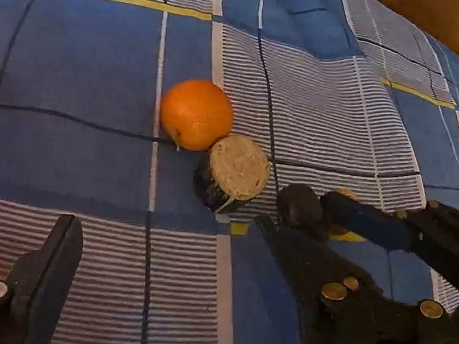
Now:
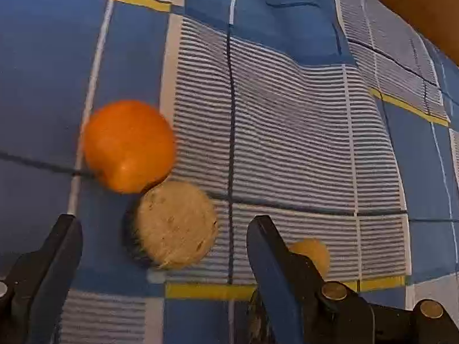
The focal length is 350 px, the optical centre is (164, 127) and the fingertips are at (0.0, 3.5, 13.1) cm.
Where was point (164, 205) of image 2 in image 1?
[228, 152]
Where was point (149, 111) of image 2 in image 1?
[209, 85]
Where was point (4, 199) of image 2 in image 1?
[99, 158]
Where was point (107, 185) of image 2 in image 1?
[182, 142]
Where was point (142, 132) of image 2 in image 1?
[207, 100]
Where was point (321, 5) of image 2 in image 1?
[332, 10]
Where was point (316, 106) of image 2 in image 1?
[334, 91]
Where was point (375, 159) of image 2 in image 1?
[389, 133]
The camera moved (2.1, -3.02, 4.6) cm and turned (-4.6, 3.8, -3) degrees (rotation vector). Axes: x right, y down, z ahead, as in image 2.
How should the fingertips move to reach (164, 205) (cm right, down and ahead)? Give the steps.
Same point in image 1: (228, 152)
Lens distortion: small
With the camera's turn undone = (228, 152) rotated by (4.6, -3.8, 3) degrees = (203, 126)
Shift in y = 126 - 205 = -79 px
Pixels from centre = 126 - 127 = -1 px
Depth = (focal length × move down - pixels from centre × move ahead) / shift = (350 × (-3.02) - (-1) × 4.6) / (-79) = (-1057 - (-4.6)) / (-79) = -1052.4 / (-79) = 13.3 cm
Right of the camera = (x - centre x) × depth / focal length = (164 - 164) × 13.3 / 350 = 0.0 cm
Down from the camera = (y - centre y) × depth / focal length = (205 - 127) × 13.3 / 350 = 3.0 cm
From the fingertips = (right, down, depth) - fingertips = (0.0, 3.0, 13.3) - (0.0, 3.5, 13.1) = (0.0, -0.5, 0.2) cm
If I closed now, would that point be between the fingertips? yes
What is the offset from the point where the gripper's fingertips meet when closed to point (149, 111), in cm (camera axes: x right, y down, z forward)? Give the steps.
Same point in image 1: (209, 85)
Lens distortion: small
With the camera's turn undone = (209, 85) rotated by (4.6, -3.8, 3) degrees = (189, 58)
Shift in y = 58 - 111 = -53 px
Pixels from centre = 58 - 127 = -69 px
Depth = (focal length × move down - pixels from centre × move ahead) / shift = (350 × (-3.02) - (-69) × 4.6) / (-53) = (-1057 - (-317.4)) / (-53) = -739.6 / (-53) = 14.0 cm
Right of the camera = (x - centre x) × depth / focal length = (149 - 164) × 14.0 / 350 = -0.6 cm
Down from the camera = (y - centre y) × depth / focal length = (111 - 127) × 14.0 / 350 = -0.6 cm
From the fingertips = (right, down, depth) - fingertips = (-0.6, -0.6, 14.0) - (0.0, 3.5, 13.1) = (-0.6, -4.1, 0.9) cm
If I closed now, would that point be between the fingertips? no
